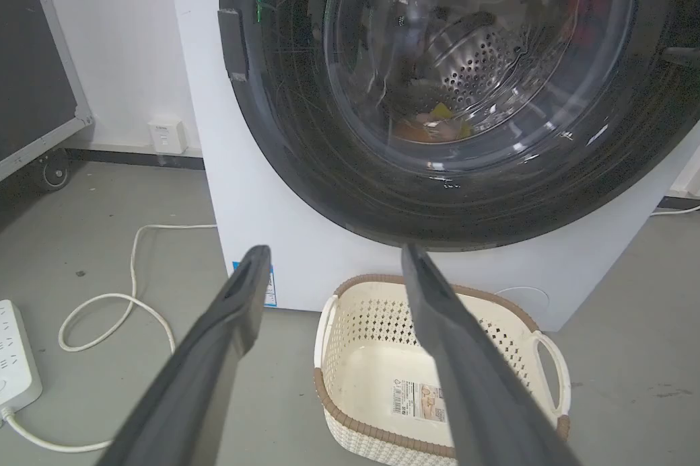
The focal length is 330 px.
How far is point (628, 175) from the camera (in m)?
0.354
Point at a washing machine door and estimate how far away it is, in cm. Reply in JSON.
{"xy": [315, 182], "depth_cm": 40.4}
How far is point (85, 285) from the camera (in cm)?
68.6
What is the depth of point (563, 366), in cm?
39.2
